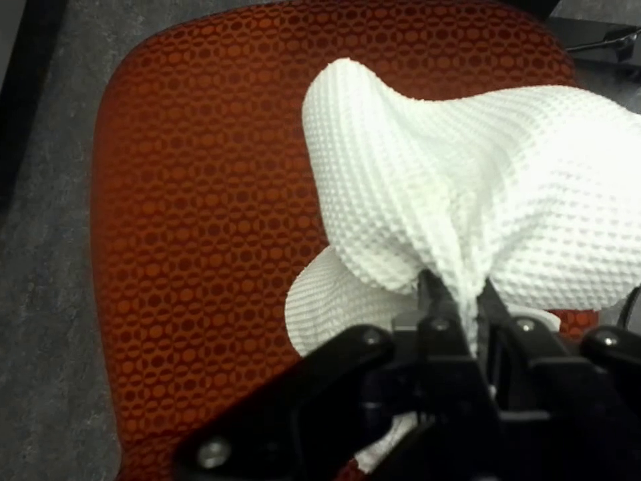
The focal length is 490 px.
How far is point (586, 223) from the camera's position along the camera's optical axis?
150 millimetres

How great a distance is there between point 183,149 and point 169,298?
143 mm

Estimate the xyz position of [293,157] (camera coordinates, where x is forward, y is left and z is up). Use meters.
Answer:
(0.482, 0.026, 0.080)

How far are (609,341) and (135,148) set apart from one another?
46.0 cm

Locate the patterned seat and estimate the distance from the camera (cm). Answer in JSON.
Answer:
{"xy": [200, 200], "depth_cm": 48.0}

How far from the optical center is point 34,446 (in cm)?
110.7

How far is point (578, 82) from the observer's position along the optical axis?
1.592 ft

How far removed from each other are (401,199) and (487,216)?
0.028 m

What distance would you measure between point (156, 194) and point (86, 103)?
2.318ft

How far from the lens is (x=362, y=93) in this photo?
0.183m

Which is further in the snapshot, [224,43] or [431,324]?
[224,43]

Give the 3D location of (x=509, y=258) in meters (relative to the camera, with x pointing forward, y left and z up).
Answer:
(0.152, -0.060, -0.006)

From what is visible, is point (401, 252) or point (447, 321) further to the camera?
point (401, 252)

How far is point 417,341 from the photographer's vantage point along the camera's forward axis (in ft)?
0.397

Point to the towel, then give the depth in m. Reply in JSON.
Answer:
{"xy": [553, 188], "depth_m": 0.149}

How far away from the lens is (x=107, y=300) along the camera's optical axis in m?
0.492

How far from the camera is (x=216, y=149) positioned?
1.585 ft

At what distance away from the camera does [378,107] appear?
0.180 metres

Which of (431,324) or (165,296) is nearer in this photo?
(431,324)
